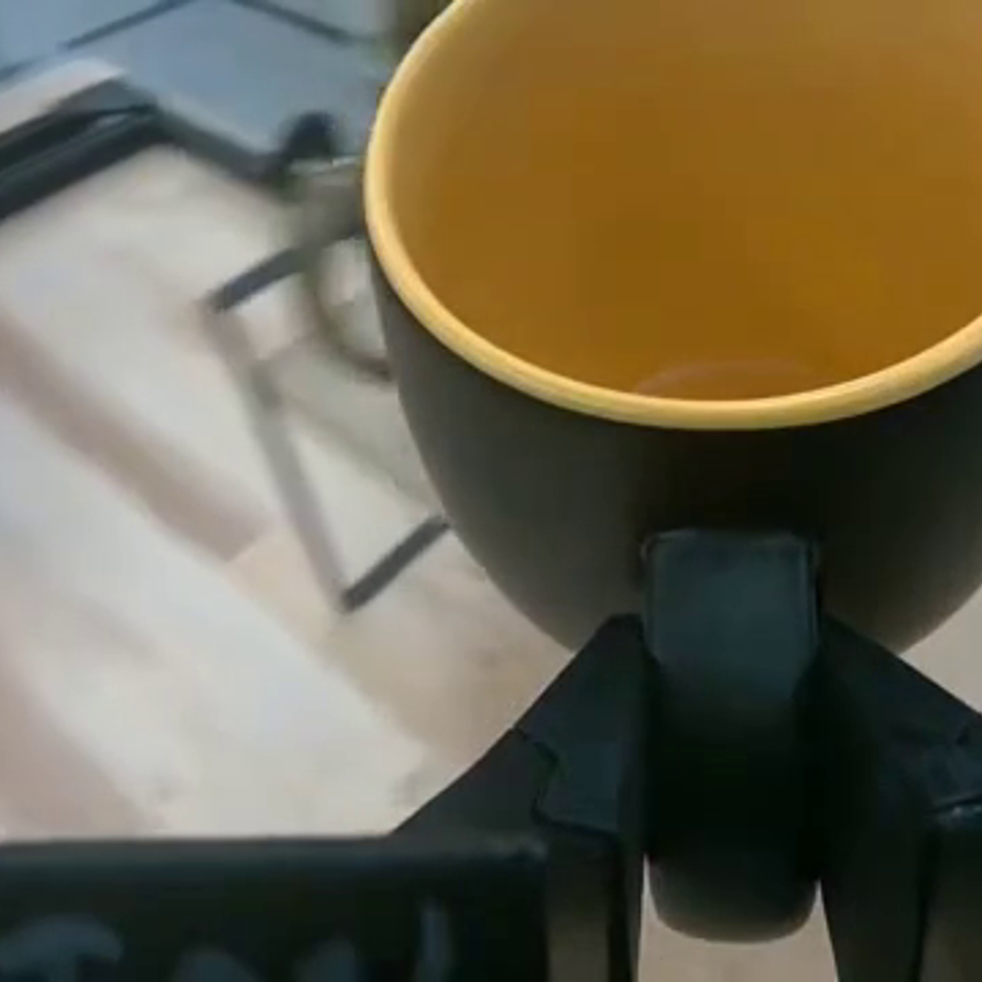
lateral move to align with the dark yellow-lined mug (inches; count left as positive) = -0.3
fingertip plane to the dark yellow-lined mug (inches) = 2.7
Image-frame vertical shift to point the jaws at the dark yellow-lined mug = up
